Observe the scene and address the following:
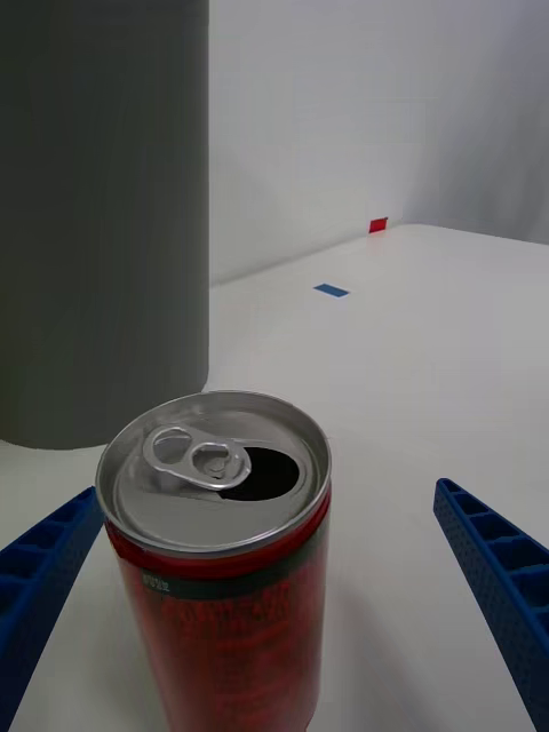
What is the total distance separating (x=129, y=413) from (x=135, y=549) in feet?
0.621

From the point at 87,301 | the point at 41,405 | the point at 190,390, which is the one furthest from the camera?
the point at 190,390

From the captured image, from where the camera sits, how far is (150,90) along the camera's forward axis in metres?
0.193

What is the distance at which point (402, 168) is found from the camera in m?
0.666

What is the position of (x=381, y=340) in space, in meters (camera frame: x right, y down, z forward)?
(0.091, -0.024, 0.379)

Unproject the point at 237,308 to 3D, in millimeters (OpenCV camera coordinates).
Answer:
(-36, -60, 446)

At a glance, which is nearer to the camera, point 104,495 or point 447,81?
point 104,495

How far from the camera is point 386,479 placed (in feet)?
0.777

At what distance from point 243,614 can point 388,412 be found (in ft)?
0.705

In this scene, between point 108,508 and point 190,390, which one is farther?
point 190,390

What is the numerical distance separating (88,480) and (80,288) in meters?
0.103

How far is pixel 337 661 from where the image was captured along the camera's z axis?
159mm

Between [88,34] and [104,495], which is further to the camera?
[88,34]

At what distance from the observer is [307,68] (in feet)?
1.598

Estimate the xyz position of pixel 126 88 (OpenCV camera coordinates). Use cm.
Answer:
(-6.1, -11.6, 18.5)

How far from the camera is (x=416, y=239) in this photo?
0.645m

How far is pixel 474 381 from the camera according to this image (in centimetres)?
32.0

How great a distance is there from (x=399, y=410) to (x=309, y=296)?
206 mm

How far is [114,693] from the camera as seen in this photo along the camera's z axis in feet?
0.498

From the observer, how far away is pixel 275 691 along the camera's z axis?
0.364ft

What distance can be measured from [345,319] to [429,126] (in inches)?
17.33

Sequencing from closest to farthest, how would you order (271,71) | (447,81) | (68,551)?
(68,551) → (271,71) → (447,81)

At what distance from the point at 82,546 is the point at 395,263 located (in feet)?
1.654
